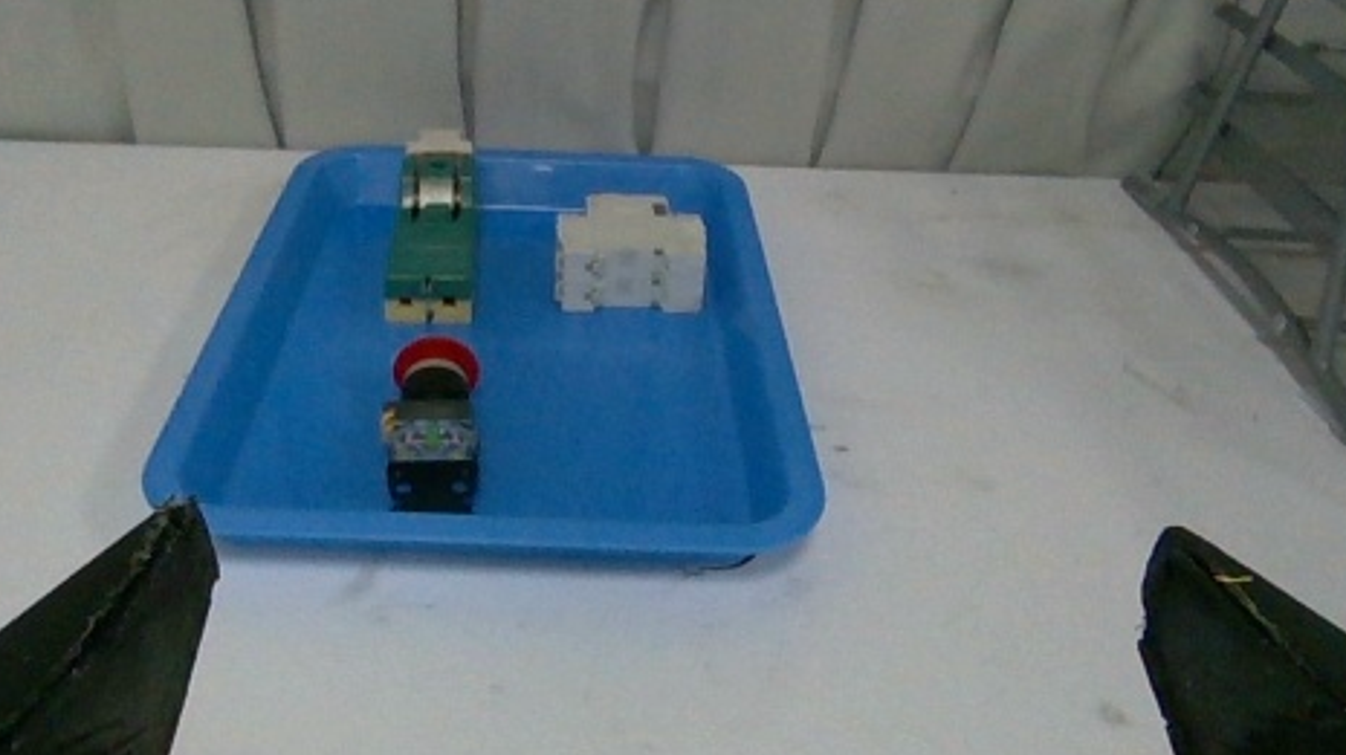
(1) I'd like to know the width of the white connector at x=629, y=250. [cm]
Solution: My estimate is 7.4 cm.
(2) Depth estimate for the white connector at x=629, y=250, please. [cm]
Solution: 59.1 cm.
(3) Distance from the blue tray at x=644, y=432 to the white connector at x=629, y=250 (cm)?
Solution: Approximately 10.5 cm.
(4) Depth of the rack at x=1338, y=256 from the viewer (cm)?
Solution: About 55.2 cm.
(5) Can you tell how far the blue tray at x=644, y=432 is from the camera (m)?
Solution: I'd say 0.529 m.
